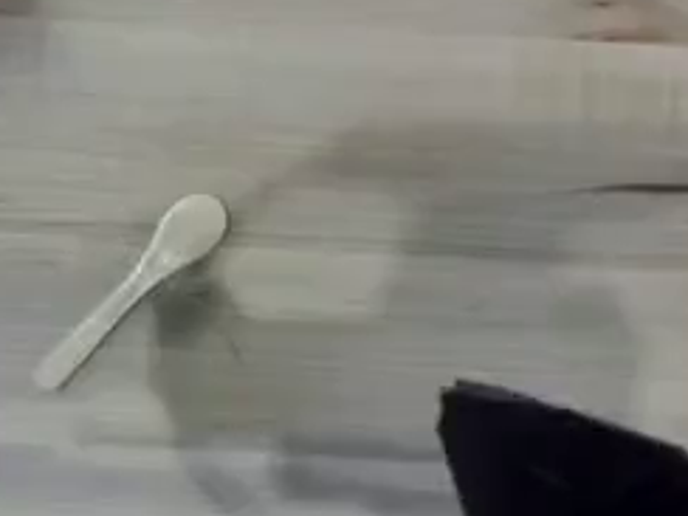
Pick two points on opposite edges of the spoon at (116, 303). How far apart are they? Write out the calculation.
Real size ≈ 11.1 cm
Opposite edges: (37, 384), (220, 200)
Size in the image = √((220 − 37)² + (384 − 200)²) = 260 px
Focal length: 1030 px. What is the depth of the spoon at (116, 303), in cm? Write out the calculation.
Depth = focal length × real size / size in the image = 1030 × 11.1 / 260 = 44.0 cm
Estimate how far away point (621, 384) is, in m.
0.434
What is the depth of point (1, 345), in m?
0.447
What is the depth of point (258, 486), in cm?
44.8
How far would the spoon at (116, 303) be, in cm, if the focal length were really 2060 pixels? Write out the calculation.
Depth = focal length × real size / size in the image = 2060 × 11.1 / 260 = 87.9 cm
